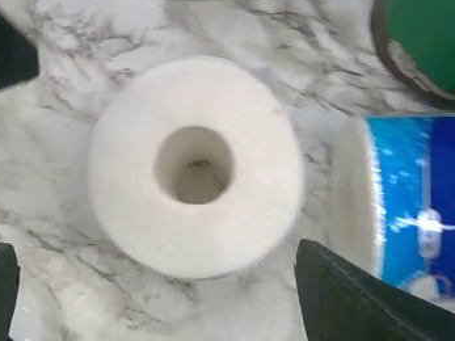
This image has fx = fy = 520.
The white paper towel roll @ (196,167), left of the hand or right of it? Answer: I'm going with right.
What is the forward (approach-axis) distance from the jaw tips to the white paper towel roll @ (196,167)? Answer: Approximately 116 millimeters.
